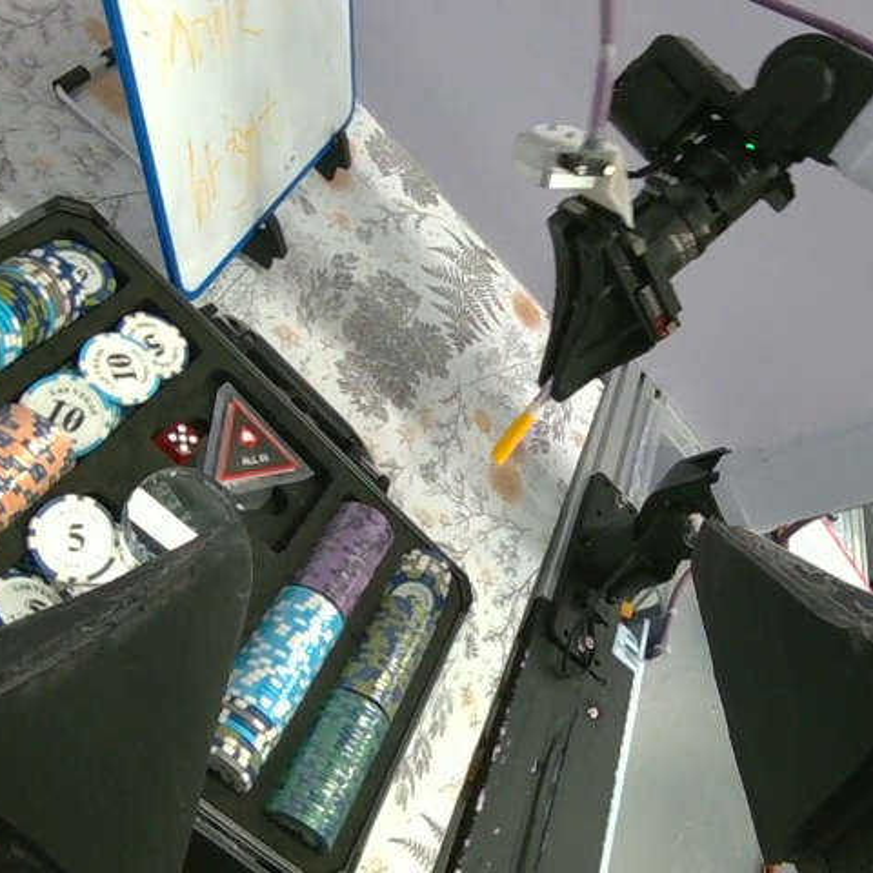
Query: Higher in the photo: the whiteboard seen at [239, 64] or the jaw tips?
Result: the whiteboard seen at [239, 64]
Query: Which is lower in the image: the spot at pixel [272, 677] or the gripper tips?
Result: the spot at pixel [272, 677]
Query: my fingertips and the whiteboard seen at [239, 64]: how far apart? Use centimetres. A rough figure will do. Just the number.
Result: 43
